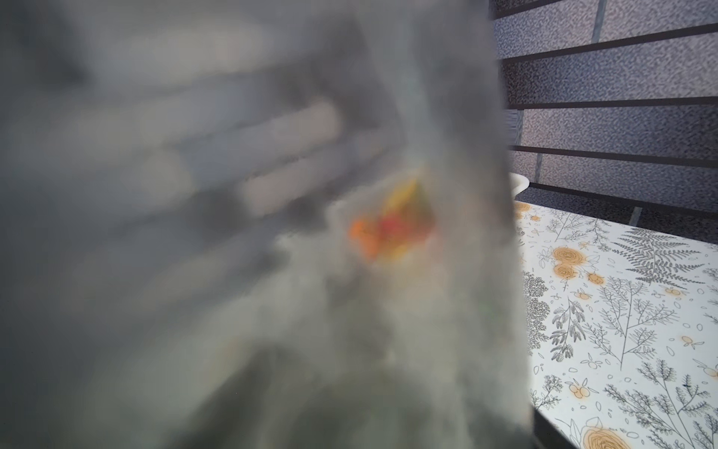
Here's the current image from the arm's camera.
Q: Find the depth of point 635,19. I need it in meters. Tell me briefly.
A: The camera sees point 635,19 at a depth of 0.406 meters.
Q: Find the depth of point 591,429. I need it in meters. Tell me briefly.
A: The camera sees point 591,429 at a depth of 0.251 meters.
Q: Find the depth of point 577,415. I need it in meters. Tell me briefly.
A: The camera sees point 577,415 at a depth of 0.262 meters.
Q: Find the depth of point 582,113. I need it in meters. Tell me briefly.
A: The camera sees point 582,113 at a depth of 0.504 meters.
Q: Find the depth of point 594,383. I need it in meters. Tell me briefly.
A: The camera sees point 594,383 at a depth of 0.281 meters.
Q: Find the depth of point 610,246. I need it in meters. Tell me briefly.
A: The camera sees point 610,246 at a depth of 0.434 meters.
